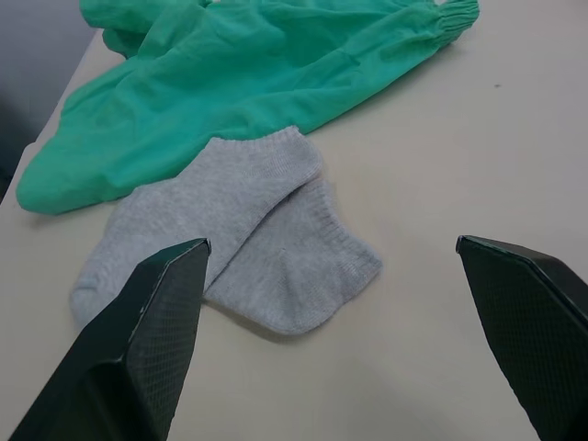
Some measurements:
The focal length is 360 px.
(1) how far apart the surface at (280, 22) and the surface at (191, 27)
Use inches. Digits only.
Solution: 3.6
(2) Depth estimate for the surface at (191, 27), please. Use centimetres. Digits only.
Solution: 32.6
